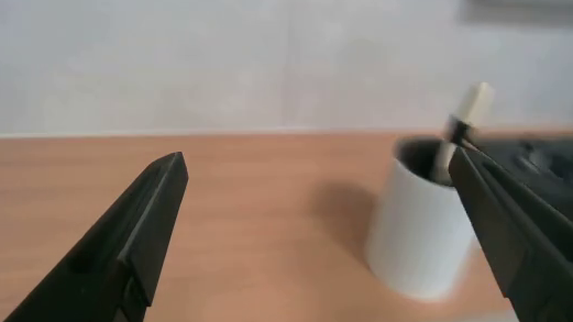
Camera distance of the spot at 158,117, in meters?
0.874 meters
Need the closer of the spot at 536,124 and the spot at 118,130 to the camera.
the spot at 118,130
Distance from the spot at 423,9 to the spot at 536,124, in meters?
0.586 meters
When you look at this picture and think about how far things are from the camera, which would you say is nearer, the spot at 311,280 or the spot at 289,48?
the spot at 311,280
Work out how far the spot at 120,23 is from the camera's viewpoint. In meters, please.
0.752 meters
